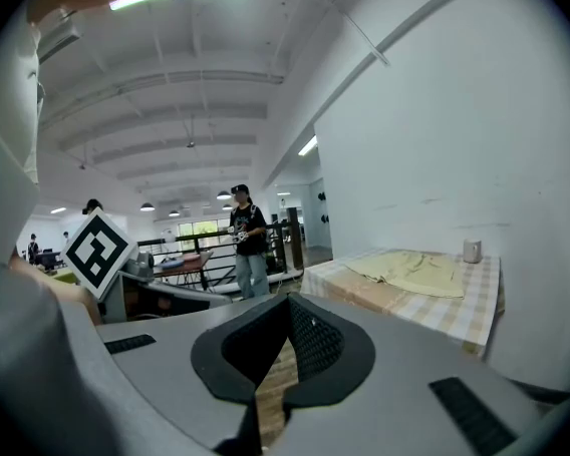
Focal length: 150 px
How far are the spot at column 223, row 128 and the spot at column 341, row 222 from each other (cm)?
I get 396.0cm.
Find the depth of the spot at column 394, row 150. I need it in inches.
Roughly 30.1in from the viewpoint.
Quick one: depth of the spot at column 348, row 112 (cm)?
Looks like 103.0cm.
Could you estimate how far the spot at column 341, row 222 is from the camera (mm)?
That's 1398mm.
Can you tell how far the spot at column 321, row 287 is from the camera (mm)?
688mm, roughly.
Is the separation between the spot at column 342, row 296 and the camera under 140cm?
Yep
